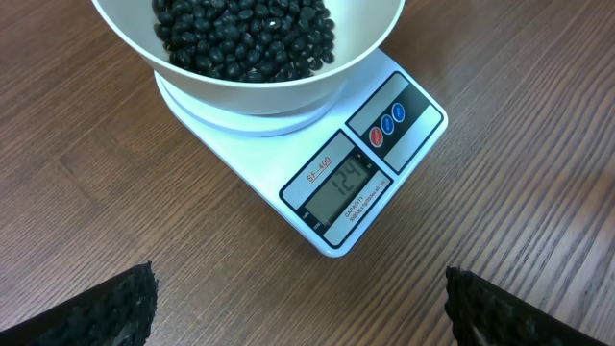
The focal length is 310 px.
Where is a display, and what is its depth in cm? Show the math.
Pixel: (330, 201)
Opposite edges: (316, 216), (360, 164)
Apparent size = sqrt((360 - 316)^2 + (216 - 164)^2) = 68 px
Actual size: about 5.0 cm
Distance = focal length * actual size / apparent size = 310 * 5.0 / 68 = 22.8 cm
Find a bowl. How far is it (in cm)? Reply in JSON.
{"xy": [366, 18], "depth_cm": 20.2}
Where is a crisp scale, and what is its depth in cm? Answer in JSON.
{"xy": [328, 159], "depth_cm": 22.3}
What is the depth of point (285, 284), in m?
0.218
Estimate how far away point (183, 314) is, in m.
0.204
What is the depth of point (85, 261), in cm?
20.5
